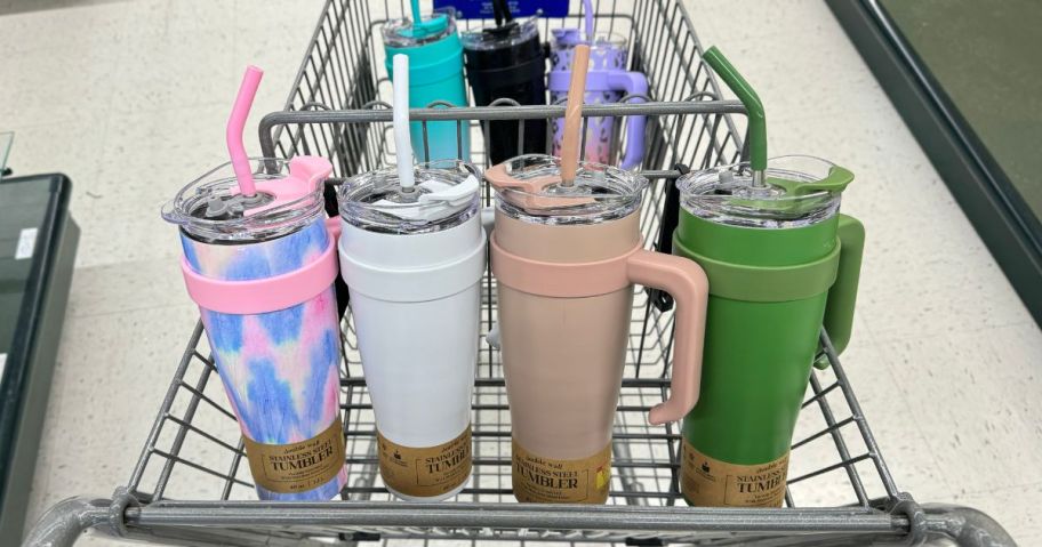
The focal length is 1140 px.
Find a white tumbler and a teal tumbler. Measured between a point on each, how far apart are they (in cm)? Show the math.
White tumbler: at (416, 315), depth ≈ 77.1 cm
Teal tumbler: at (432, 81), depth ≈ 122.1 cm
Difference across the image ≈ 23.5 cm
Depth difference = 122.1 - 77.1 = 45.0 cm
Straight-line distance = sqrt(difference across the image^2 + depth difference^2) = sqrt(23.5^2 + 45.0^2) = 50.8 cm
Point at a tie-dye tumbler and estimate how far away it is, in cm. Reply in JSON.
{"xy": [272, 318], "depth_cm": 76.9}
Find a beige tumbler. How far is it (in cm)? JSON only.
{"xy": [578, 320], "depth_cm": 77.6}
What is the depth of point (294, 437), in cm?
83.2
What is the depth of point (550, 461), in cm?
84.9
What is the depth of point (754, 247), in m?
0.75
